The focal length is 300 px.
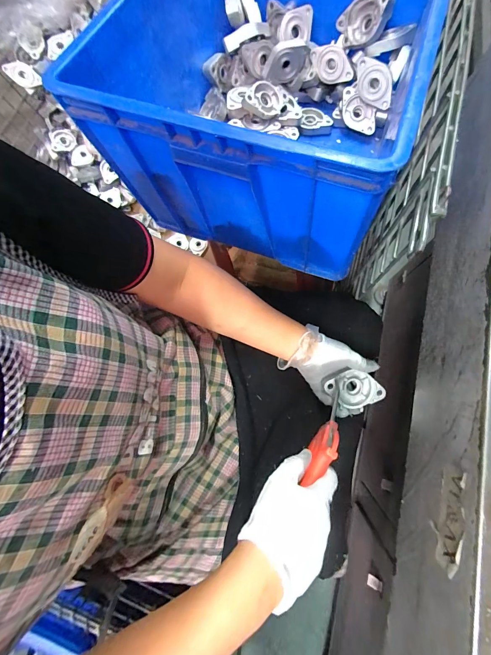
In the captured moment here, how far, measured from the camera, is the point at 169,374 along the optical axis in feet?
1.315

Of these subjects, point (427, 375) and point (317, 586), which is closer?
point (427, 375)

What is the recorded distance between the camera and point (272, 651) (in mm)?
994

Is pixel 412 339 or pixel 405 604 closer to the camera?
pixel 405 604

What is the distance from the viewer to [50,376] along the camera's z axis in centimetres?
20.4

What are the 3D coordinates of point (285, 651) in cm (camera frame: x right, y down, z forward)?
(13.3, 90.9, 98.9)

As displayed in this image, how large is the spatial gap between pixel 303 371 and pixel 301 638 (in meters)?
0.971

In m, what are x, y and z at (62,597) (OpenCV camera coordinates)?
(-0.316, 0.469, 0.656)

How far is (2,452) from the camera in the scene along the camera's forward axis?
7.31 inches

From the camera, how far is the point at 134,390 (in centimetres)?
27.7

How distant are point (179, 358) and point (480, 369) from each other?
0.342 metres

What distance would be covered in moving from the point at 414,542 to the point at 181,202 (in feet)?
1.740

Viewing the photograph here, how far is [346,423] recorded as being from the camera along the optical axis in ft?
2.532

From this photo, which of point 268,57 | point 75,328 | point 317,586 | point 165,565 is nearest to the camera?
point 75,328

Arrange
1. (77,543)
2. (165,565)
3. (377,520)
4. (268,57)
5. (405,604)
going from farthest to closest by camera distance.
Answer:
(377,520)
(268,57)
(165,565)
(405,604)
(77,543)

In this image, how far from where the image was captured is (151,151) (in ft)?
1.203

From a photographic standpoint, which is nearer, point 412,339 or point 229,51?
point 229,51

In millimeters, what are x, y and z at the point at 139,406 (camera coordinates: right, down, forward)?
(-90, 65, 290)

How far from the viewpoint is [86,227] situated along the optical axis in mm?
327

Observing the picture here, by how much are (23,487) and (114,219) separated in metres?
0.238

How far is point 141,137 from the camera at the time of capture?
344mm

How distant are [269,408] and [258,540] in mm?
224

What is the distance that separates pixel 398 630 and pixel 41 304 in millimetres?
431
